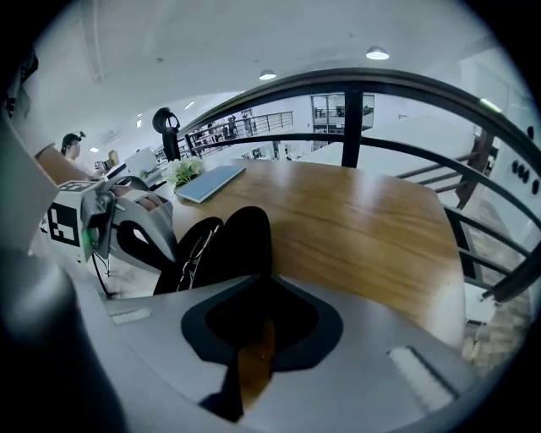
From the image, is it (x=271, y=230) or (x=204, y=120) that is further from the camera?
(x=204, y=120)

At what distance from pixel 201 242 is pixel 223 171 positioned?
32.4 centimetres

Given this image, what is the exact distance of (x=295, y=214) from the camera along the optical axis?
21.4cm

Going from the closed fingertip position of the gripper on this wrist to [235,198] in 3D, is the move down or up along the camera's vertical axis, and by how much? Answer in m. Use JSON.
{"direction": "up", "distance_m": 0.087}

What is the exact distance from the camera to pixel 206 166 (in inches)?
23.41

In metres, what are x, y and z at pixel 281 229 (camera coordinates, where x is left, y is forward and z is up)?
(-0.019, 0.195, -0.026)

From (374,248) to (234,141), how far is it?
847mm

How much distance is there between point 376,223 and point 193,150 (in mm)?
1496

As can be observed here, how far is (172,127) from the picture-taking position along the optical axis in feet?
1.952

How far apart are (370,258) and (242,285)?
15.2 cm

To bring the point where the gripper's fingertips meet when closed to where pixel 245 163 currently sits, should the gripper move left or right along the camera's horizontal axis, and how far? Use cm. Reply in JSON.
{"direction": "left", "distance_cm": 8.5}

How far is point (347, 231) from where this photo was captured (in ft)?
0.546

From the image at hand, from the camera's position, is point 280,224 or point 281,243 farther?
point 280,224

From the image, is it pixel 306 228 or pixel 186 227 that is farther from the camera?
pixel 186 227

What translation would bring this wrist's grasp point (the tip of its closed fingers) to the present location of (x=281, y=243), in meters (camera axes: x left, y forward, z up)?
(-0.024, 0.070, 0.010)

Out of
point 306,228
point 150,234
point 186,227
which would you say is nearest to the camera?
point 150,234

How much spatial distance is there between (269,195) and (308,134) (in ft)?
1.223

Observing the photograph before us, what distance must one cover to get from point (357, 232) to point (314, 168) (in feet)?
0.746

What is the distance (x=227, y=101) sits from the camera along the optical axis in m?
0.518

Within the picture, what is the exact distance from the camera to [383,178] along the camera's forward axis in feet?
0.791

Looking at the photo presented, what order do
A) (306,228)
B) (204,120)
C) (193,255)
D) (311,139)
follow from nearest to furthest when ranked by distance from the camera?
(193,255) → (306,228) → (311,139) → (204,120)

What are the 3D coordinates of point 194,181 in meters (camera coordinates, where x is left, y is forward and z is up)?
(0.255, 0.398, 0.109)

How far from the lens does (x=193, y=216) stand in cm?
27.2

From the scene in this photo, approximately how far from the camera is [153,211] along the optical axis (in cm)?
12.8

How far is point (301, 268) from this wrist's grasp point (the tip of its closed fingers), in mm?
60

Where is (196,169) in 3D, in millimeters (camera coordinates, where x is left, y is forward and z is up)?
(320, 506, 192)

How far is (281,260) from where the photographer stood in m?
0.156
